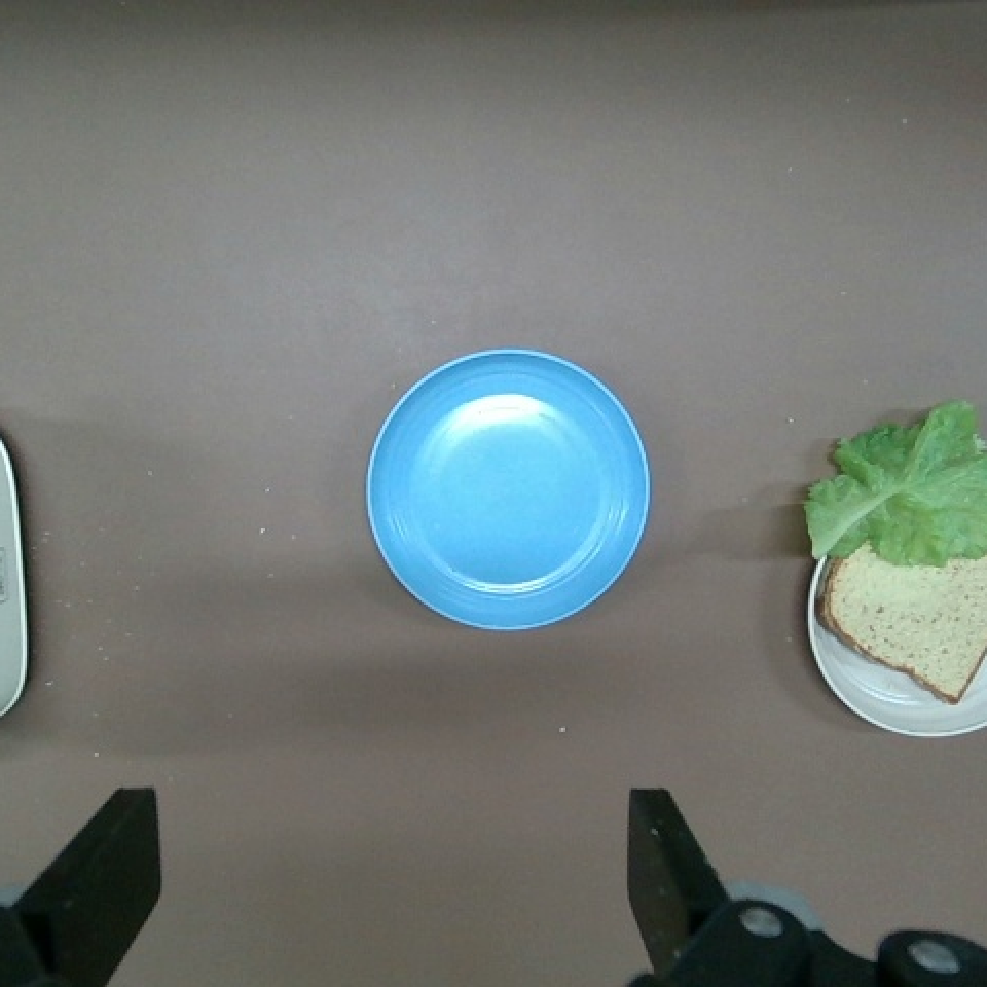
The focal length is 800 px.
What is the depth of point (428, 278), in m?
0.568
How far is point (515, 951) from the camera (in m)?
0.624
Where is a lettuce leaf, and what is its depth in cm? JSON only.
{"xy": [918, 492], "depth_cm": 55.3}
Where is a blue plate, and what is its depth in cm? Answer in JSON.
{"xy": [506, 473], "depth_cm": 57.7}
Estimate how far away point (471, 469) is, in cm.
57.5
